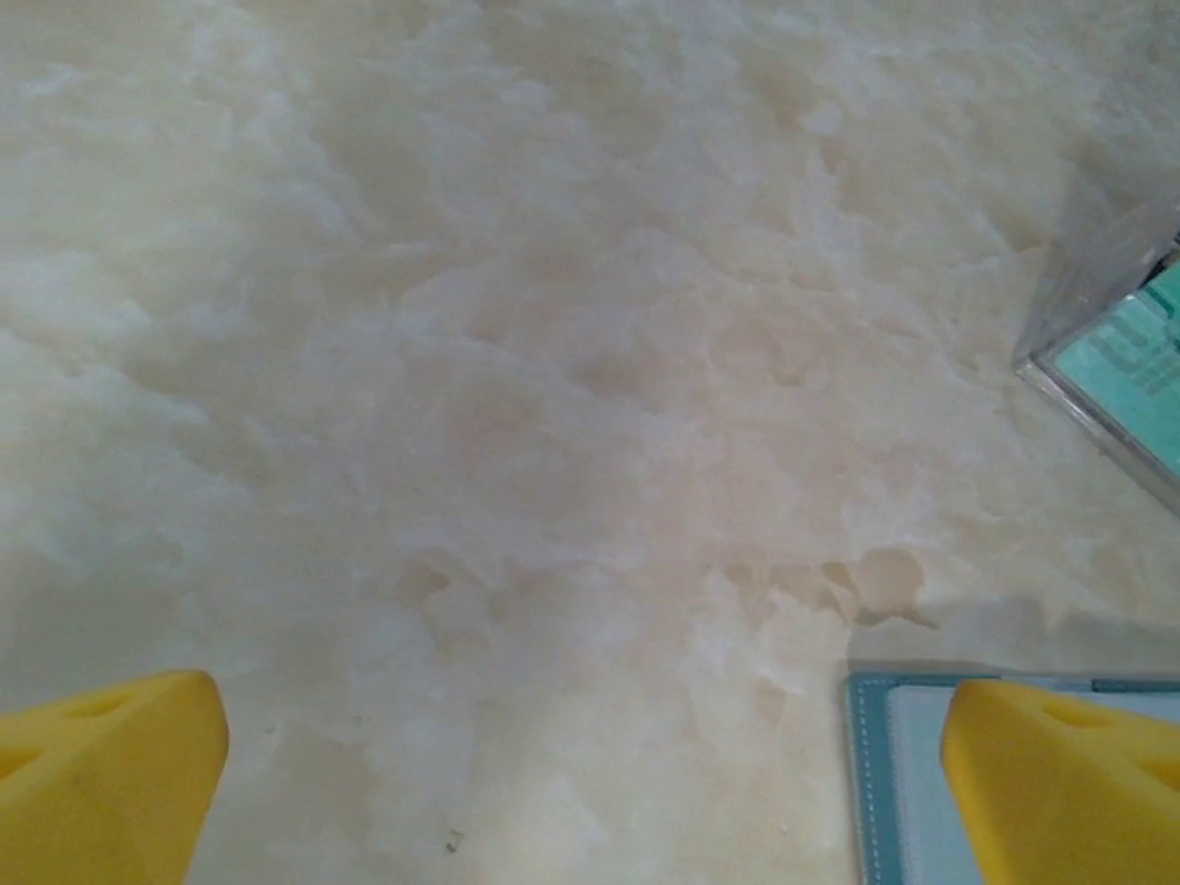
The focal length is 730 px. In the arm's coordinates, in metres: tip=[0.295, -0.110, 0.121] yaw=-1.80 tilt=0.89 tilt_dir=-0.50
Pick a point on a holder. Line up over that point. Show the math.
Holder: at (904, 773)
Spot straight below the gripper: (450, 730)
Error right in the picture ~ 0.135 m
Error up in the picture ~ -0.011 m
Picture right, in the arm's axes = (cos(yaw), sin(yaw)) = (cos(-1.80), sin(-1.80)) = (-0.227, -0.974)
Picture up, in the arm's axes = (-sin(yaw), cos(yaw)) = (0.974, -0.227)
Move = error right * picture right + error up * picture up = 0.135 * (-0.227, -0.974) + (-0.011) * (0.974, -0.227) = (-0.041, -0.129) m
Target = tip + move = (0.295, -0.110) + (-0.041, -0.129) = (0.254, -0.239) m
Length of the move = sqrt((-0.041)**2 + (-0.129)**2) = 0.135 m
Lined up to begin with (within 0.02 m)? 0.135 >= 0.02, so no
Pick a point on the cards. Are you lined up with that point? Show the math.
Cards: at (1125, 342)
Spot straight below the gripper: (450, 730)
Error right in the picture ~ 0.244 m
Error up in the picture ~ 0.143 m
Picture right, in the arm's axes = (cos(yaw), sin(yaw)) = (cos(-1.80), sin(-1.80)) = (-0.227, -0.974)
Picture up, in the arm's axes = (-sin(yaw), cos(yaw)) = (0.974, -0.227)
Move = error right * picture right + error up * picture up = 0.244 * (-0.227, -0.974) + 0.143 * (0.974, -0.227) = (0.084, -0.270) m
Target = tip + move = (0.295, -0.110) + (0.084, -0.270) = (0.379, -0.380) m
Length of the move = sqrt(0.084**2 + (-0.270)**2) = 0.283 m
Lined up (within 0.02 m)? 0.283 >= 0.02, so no
